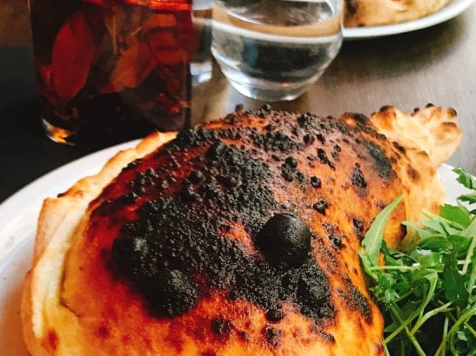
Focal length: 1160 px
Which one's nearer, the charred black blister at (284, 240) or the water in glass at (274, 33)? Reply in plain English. In this photo, of the charred black blister at (284, 240) and the water in glass at (274, 33), the one closer to the camera is the charred black blister.
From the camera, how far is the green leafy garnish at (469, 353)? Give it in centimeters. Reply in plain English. The camera sees the green leafy garnish at (469, 353) at a depth of 52.1 cm.
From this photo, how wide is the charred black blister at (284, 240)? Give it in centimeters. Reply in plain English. The charred black blister at (284, 240) is approximately 2.1 cm in width.
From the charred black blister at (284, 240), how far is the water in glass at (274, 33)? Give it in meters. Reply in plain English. Taking depth into account, the charred black blister at (284, 240) and the water in glass at (274, 33) are 0.272 m apart.
